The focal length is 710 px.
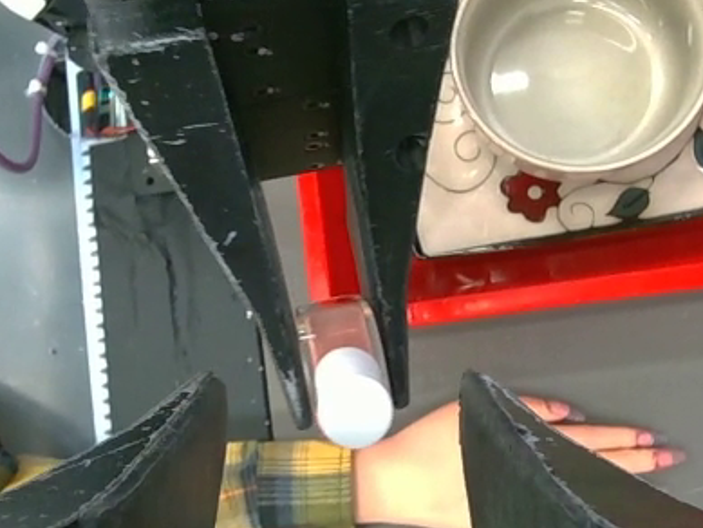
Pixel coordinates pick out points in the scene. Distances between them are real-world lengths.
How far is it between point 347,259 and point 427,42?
0.301 meters

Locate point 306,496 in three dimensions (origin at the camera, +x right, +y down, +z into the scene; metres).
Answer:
(-0.027, 0.137, 0.413)

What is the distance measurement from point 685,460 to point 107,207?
43.3cm

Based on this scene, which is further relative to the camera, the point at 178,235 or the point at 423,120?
the point at 178,235

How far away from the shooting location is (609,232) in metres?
0.429

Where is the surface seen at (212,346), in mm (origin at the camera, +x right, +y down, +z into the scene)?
(-98, 58, 498)

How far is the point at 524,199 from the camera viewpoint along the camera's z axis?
445 millimetres

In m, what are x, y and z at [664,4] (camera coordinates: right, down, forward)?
(0.182, -0.151, 0.412)

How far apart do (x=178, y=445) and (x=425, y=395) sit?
378mm

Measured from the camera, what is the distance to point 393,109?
157 millimetres

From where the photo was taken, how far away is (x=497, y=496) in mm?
110

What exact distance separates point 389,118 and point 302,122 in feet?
0.129

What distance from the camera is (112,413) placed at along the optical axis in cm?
50.1

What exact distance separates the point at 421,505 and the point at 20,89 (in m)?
0.431

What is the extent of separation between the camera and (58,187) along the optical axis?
0.536m

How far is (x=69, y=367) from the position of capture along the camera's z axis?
0.514 meters

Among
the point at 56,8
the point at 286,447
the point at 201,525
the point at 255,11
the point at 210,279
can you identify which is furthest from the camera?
the point at 210,279

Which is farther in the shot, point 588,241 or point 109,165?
point 109,165

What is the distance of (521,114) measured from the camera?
450mm

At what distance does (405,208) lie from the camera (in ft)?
0.575

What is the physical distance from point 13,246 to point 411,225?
44.8cm

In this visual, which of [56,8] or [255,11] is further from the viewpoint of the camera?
[56,8]

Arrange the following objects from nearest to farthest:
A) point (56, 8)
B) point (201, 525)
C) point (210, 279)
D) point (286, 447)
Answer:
point (201, 525) → point (56, 8) → point (286, 447) → point (210, 279)
